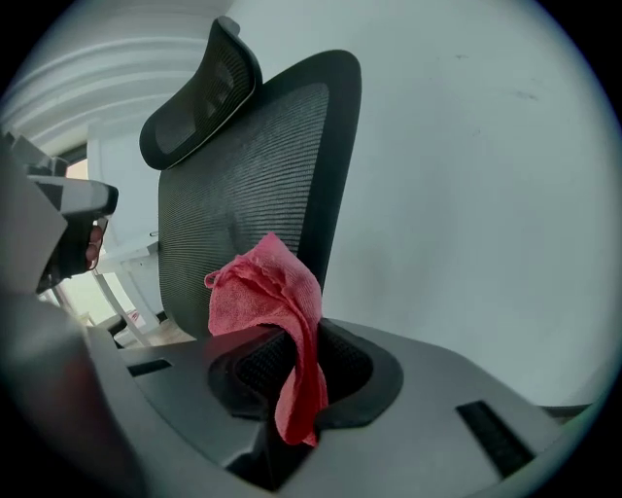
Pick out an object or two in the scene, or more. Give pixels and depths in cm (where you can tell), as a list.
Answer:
- mesh (244, 185)
- cloth (272, 293): 10.7 cm

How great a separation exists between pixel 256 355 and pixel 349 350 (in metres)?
0.049

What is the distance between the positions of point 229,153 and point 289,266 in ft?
0.611

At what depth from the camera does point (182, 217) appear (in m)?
0.223

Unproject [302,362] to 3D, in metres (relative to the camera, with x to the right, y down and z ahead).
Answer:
(-0.006, 0.084, 0.092)

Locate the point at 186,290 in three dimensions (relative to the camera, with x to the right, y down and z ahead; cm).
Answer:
(-22.9, 7.9, 21.6)

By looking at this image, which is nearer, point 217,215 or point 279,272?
point 279,272

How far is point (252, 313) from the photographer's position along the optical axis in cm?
10.8

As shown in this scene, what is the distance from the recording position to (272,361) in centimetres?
7.3

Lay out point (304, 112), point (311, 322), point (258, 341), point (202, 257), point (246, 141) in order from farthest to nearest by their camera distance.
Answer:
point (202, 257) → point (246, 141) → point (304, 112) → point (311, 322) → point (258, 341)

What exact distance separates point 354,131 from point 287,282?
135 millimetres

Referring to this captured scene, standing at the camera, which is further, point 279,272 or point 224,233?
point 224,233

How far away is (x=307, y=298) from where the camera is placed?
4.20 inches

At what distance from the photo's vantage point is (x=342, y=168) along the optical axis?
110mm

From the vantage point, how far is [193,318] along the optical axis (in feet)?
0.714

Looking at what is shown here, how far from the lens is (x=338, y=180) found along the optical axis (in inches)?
4.42

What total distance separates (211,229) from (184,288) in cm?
14.3

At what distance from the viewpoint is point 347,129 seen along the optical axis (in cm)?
10.3
